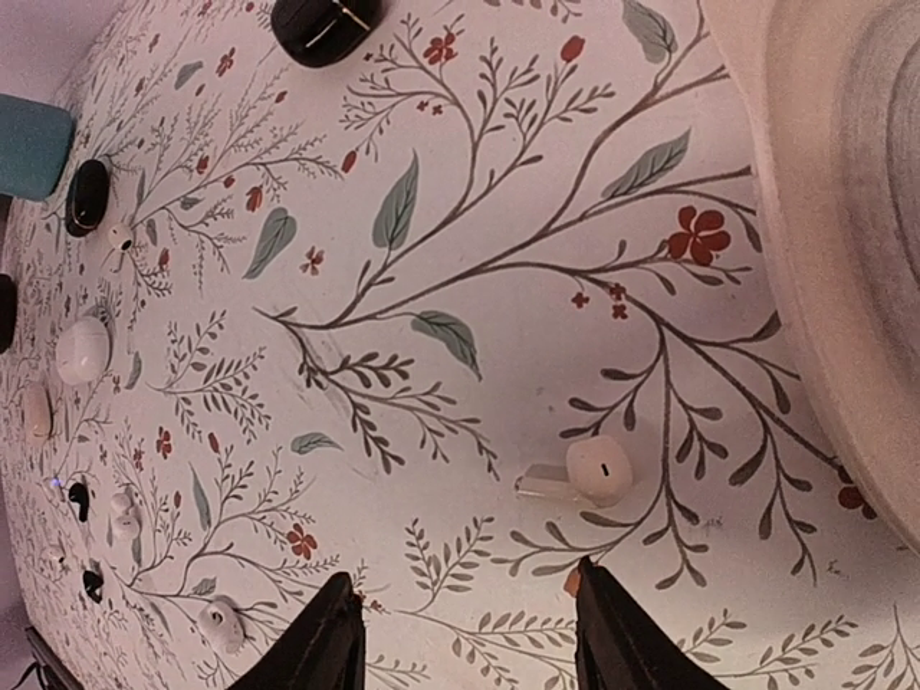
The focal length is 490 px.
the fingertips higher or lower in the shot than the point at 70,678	higher
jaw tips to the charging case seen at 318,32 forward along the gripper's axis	12.4 centimeters
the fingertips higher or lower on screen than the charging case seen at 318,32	lower
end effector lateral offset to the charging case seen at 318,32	left 5.4 centimeters
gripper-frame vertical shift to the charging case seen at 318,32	up 12.6 centimeters
